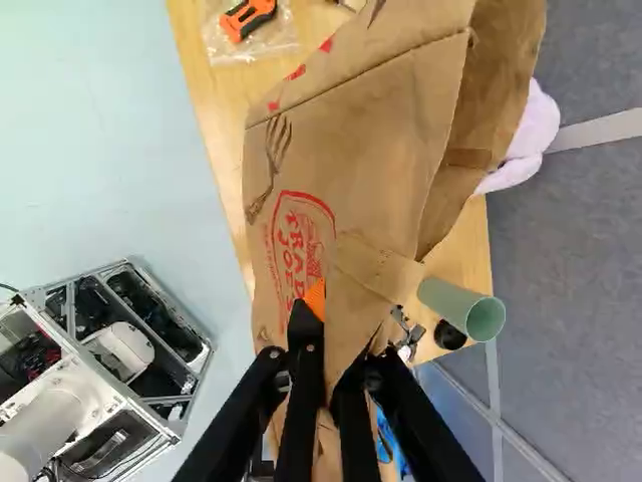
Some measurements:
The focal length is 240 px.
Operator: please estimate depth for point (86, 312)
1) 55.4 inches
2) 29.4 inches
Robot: 2
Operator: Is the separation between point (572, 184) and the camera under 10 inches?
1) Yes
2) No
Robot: 2
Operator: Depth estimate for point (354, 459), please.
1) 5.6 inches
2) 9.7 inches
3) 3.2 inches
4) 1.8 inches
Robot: 3
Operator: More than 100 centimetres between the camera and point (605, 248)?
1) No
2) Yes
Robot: 1
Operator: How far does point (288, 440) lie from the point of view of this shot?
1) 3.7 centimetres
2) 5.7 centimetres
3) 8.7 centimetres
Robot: 3
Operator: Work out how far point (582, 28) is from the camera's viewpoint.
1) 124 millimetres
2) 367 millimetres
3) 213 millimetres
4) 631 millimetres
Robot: 2
